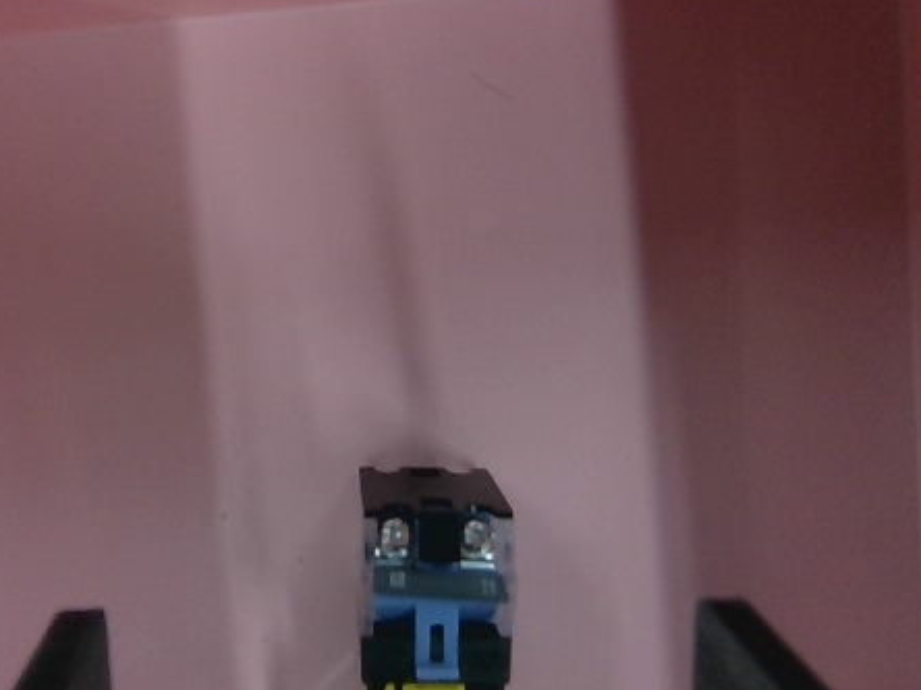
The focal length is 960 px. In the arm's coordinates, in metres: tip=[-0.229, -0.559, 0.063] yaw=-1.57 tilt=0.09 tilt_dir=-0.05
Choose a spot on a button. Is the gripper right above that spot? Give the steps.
Button: at (434, 610)
Going straight down, the gripper lands at: (387, 579)
Offset right in the picture ≈ 0.009 m
Offset up in the picture ≈ -0.007 m
Picture right, in the arm's axes = (cos(yaw), sin(yaw)) = (cos(-1.57), sin(-1.57)) = (0.001, -1.000)
Picture up, in the arm's axes = (-sin(yaw), cos(yaw)) = (1.000, 0.001)
Move = offset right × picture right + offset up × picture up = 0.009 × (0.001, -1.000) + (-0.007) × (1.000, 0.001) = (-0.007, -0.009) m
Goal = tip + move = (-0.229, -0.559) + (-0.007, -0.009) = (-0.236, -0.568) m
Distance to move = √((-0.007)² + (-0.009)²) = 0.011 m
Lined up (within 0.02 m)? 0.011 < 0.02, so yes
